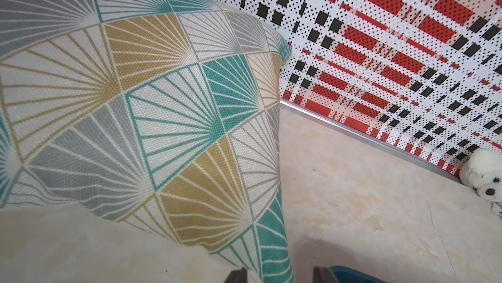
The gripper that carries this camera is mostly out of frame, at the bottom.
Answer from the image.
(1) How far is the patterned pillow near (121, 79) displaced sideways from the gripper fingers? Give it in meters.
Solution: Roughly 0.122 m to the left.
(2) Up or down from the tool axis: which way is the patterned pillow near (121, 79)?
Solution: It's up.
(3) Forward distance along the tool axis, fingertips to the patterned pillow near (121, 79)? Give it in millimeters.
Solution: Approx. 116 mm.
